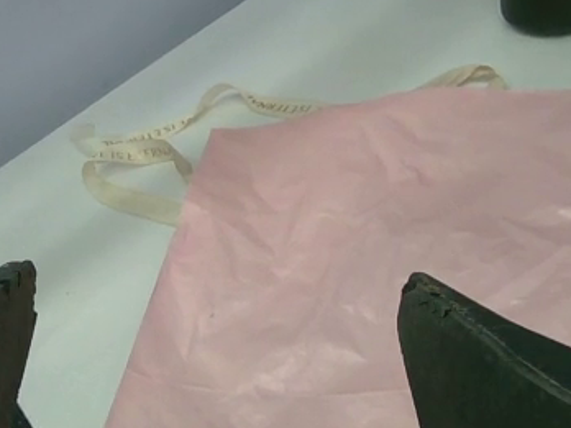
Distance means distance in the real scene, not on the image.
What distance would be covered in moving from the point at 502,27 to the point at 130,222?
388 mm

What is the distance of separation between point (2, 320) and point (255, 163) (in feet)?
1.390

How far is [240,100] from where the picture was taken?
64.0 centimetres

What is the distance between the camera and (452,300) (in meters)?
0.123

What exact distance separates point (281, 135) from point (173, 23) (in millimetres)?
355

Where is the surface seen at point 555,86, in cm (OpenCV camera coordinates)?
(21.6, -10.3, 53.6)

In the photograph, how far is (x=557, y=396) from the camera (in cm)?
8.3

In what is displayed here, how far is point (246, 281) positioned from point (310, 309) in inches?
2.08

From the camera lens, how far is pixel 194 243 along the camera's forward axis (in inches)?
18.81

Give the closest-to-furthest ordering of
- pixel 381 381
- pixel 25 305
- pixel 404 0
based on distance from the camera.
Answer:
pixel 25 305, pixel 381 381, pixel 404 0

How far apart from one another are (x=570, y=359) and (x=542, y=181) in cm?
39.1

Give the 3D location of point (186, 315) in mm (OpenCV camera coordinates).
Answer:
(-68, 69, 436)

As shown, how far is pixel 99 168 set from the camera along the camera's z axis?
0.617m

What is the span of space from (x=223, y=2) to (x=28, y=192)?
395 mm

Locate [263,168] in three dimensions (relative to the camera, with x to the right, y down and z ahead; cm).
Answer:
(-1.9, -3.8, 53.3)

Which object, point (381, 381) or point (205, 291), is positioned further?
point (205, 291)

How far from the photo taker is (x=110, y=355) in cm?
45.5

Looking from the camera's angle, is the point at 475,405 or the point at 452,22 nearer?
the point at 475,405

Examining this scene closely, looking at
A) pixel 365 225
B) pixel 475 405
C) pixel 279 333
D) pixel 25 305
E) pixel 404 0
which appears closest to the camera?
pixel 475 405

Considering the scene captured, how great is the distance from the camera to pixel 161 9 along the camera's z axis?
80.7 cm

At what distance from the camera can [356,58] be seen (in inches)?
25.33

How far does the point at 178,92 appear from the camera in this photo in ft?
2.266

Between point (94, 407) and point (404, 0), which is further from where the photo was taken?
point (404, 0)
